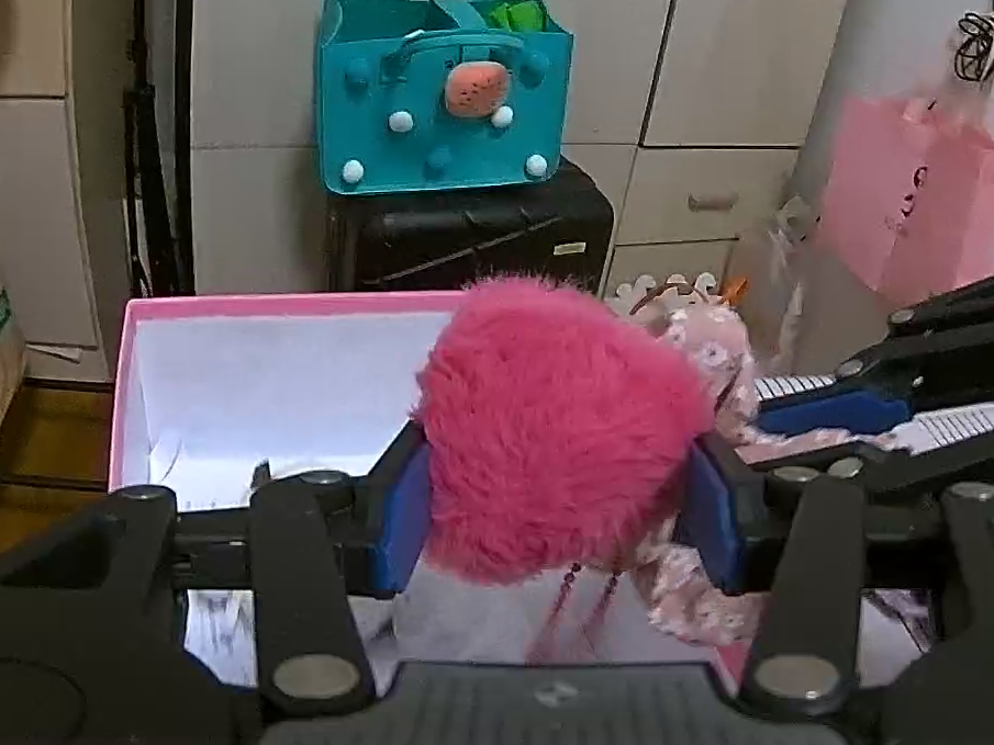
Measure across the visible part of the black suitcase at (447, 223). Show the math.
True span: about 35.4 cm
Edge pixels: (328, 223), (612, 225)
Apparent span = sqrt((612 - 328)^2 + (225 - 223)^2) = 284 px
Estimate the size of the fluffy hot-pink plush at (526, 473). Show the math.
True span: about 5.4 cm
Edge pixels: (472, 578), (611, 312)
Apparent span = sqrt((611 - 472)^2 + (578 - 312)^2) = 300 px
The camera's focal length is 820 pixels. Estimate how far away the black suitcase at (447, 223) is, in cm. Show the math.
Distance from the camera = focal length * true span / apparent span = 820 * 35.4 / 284 = 102.2 cm
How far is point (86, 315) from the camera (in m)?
1.165
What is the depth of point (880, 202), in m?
1.122
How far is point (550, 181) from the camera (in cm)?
104.4
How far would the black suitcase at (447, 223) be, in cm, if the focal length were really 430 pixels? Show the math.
Distance from the camera = focal length * true span / apparent span = 430 * 35.4 / 284 = 53.6 cm
